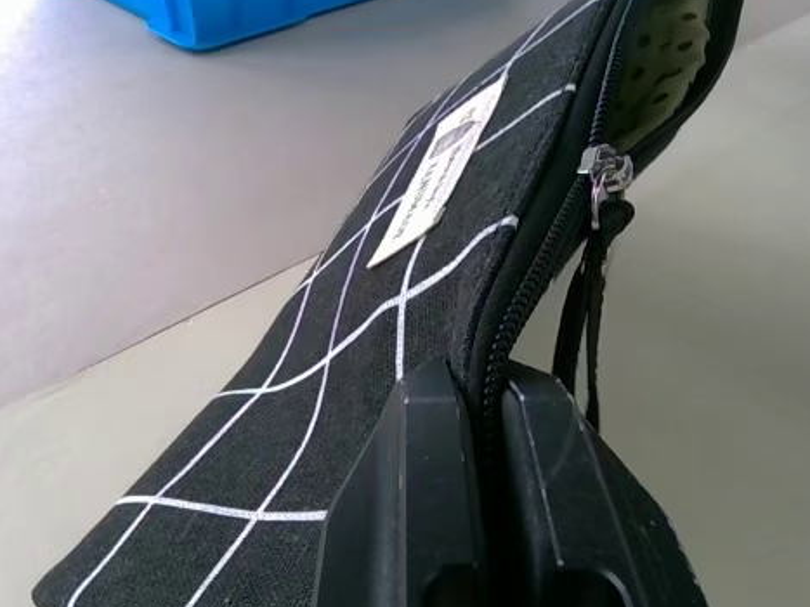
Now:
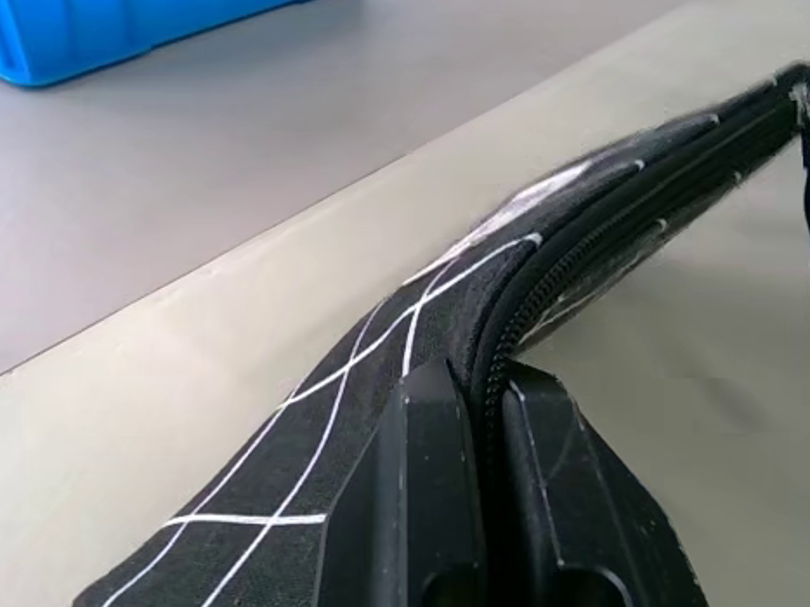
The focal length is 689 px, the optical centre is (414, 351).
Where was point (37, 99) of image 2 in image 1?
[198, 63]
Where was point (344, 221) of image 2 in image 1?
hidden
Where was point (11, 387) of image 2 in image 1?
[183, 336]
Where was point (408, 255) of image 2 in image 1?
hidden
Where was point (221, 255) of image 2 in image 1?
hidden
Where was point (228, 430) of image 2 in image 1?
hidden
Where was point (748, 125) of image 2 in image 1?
moved
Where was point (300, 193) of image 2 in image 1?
hidden
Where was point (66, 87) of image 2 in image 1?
[226, 52]
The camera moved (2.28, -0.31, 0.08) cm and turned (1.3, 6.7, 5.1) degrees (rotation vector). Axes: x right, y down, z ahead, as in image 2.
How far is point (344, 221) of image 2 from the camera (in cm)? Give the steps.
In image 1: hidden, so can't triangulate
Estimated depth ≈ 26.8 cm
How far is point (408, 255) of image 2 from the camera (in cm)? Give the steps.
In image 1: hidden, so can't triangulate
Estimated depth ≈ 25.7 cm
